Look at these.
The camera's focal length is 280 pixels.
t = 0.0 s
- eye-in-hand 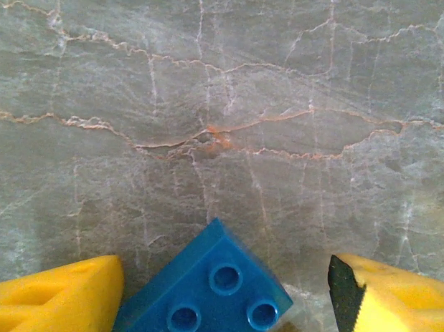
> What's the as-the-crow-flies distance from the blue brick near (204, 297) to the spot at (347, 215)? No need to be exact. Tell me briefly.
Around 63 millimeters.
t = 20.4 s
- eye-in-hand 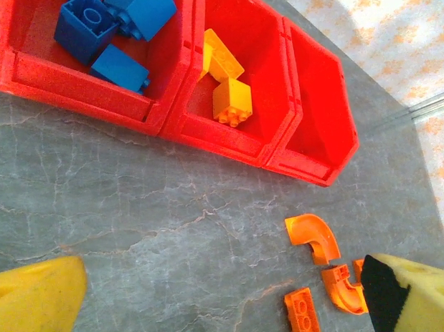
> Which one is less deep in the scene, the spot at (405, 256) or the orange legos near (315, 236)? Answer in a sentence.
It looks like the orange legos near (315, 236) is nearer.
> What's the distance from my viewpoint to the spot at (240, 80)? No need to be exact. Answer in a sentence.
Its depth is about 356 millimeters.
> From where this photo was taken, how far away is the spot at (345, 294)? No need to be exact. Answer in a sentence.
I'd say 345 millimeters.
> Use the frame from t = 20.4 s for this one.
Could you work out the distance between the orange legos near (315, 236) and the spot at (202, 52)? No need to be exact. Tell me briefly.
Just about 248 millimeters.
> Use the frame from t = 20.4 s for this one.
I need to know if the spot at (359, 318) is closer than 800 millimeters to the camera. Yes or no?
Yes.
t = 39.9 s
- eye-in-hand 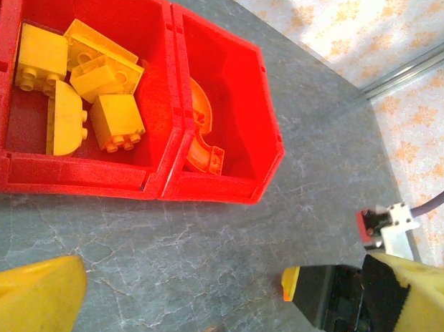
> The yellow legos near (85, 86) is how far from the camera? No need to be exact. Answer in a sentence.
It's 220 millimeters away.
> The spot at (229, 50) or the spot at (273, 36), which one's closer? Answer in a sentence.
The spot at (229, 50) is closer.
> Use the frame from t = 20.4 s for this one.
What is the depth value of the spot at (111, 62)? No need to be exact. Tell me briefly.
Around 224 millimeters.
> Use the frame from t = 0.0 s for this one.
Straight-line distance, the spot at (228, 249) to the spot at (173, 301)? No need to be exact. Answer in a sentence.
That's roughly 21 millimeters.
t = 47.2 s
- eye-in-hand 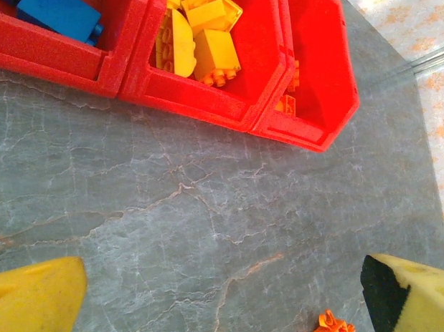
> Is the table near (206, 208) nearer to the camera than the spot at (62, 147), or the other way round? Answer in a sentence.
The spot at (62, 147) is closer.
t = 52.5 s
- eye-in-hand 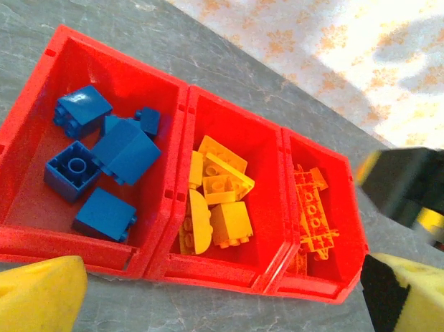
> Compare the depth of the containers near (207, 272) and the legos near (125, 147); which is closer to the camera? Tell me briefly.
The legos, it seems.
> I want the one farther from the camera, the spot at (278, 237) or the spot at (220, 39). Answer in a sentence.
The spot at (220, 39) is the farther one.
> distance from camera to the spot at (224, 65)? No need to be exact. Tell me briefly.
Depth: 461 millimeters.
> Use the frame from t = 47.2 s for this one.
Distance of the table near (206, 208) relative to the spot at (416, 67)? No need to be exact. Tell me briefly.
About 813 millimeters, straight-line.
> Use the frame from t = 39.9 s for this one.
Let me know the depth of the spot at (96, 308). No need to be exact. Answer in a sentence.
The spot at (96, 308) sits about 209 millimeters away.
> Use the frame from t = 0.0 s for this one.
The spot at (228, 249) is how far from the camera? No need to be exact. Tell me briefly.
77 millimeters from the camera.
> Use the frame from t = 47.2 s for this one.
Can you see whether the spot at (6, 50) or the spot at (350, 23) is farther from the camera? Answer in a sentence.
I think the spot at (350, 23).
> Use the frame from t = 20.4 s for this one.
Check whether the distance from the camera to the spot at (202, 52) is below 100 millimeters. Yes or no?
No.
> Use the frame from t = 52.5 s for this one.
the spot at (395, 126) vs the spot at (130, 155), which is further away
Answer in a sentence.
The spot at (395, 126) lies farther out.
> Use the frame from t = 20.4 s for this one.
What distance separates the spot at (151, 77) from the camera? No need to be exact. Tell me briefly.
254 millimeters, roughly.
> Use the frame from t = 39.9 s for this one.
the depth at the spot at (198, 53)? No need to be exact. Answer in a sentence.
It's roughly 316 millimeters from the lens.
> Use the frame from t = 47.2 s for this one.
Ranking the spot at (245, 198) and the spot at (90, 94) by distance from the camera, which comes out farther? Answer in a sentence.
The more distant is the spot at (245, 198).
